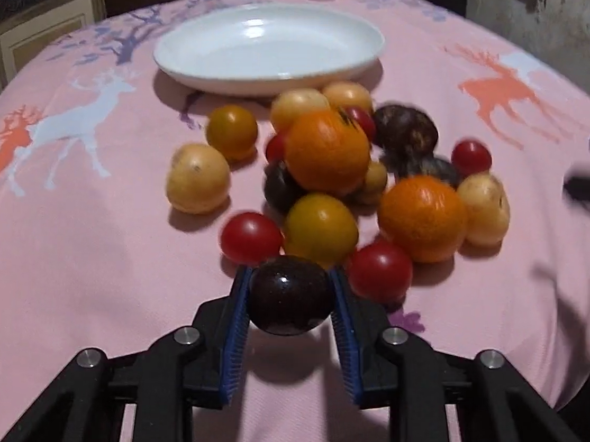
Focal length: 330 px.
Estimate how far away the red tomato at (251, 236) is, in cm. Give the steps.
Actual size ≈ 3.0 cm
Opposite edges: (221, 251), (276, 225)
Size in the image = sqrt((276 - 221)^2 + (251 - 225)^2) = 61 px
Depth = focal length * actual size / size in the image = 330 * 3.0 / 61 = 16.2 cm
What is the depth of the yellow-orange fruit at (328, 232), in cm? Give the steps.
Actual size ≈ 3.5 cm
Opposite edges: (286, 216), (357, 243)
Size in the image = sqrt((357 - 286)^2 + (243 - 216)^2) = 76 px
Depth = focal length * actual size / size in the image = 330 * 3.5 / 76 = 15.2 cm
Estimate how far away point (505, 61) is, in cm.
38.2
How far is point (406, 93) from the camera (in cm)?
29.9
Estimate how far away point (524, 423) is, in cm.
4.3
